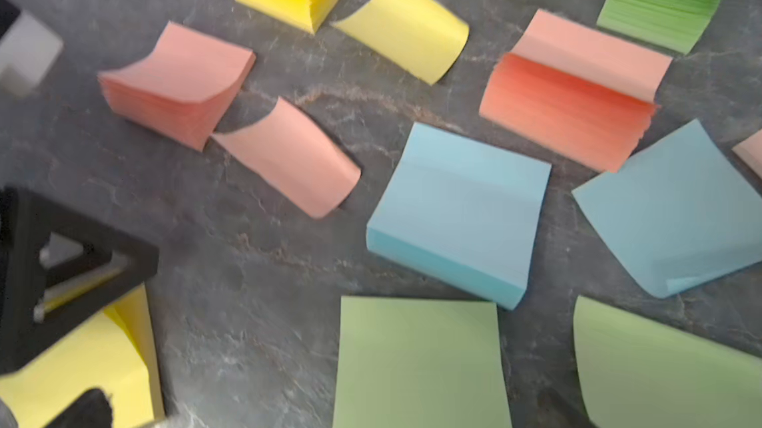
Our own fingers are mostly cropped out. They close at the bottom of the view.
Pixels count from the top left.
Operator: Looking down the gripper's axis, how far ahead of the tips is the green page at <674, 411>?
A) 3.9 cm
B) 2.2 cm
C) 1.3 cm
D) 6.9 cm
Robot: D)
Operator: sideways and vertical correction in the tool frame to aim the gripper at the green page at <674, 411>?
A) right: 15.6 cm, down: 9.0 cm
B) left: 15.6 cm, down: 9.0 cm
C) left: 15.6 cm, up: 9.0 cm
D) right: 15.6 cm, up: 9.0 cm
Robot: A)
